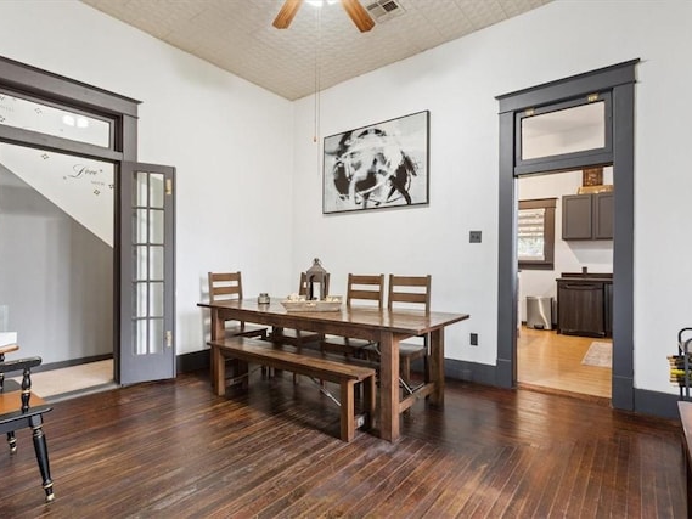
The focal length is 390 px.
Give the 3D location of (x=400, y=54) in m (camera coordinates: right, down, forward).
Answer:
(0.60, -2.26, 4.28)

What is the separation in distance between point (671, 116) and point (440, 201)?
194cm

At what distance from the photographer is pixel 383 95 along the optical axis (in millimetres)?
4565

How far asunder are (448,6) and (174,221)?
332 cm

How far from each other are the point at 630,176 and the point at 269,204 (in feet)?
12.9

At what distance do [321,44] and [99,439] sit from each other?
4.01 meters

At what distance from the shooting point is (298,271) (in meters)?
5.44

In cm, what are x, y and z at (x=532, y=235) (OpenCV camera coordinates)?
(343, -45, 712)

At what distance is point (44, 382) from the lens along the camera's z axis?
12.6 ft

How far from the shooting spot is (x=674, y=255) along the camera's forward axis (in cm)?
286

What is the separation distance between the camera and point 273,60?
4.45 m

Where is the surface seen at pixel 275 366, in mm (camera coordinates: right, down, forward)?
(-528, 804, 2953)

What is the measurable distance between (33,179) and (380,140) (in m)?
3.74

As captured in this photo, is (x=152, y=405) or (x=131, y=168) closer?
(x=152, y=405)

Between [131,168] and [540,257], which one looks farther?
[540,257]

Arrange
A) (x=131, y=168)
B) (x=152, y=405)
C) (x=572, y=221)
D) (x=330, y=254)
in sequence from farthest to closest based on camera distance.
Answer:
(x=572, y=221)
(x=330, y=254)
(x=131, y=168)
(x=152, y=405)

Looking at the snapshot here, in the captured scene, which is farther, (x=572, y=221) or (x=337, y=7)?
(x=572, y=221)

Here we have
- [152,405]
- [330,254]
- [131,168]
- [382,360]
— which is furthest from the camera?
[330,254]

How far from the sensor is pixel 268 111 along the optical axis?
5.21 metres

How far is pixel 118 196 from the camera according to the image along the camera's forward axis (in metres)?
3.80

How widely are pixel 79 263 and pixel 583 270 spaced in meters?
7.41

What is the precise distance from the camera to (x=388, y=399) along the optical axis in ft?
8.46

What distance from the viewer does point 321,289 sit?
3.34 metres
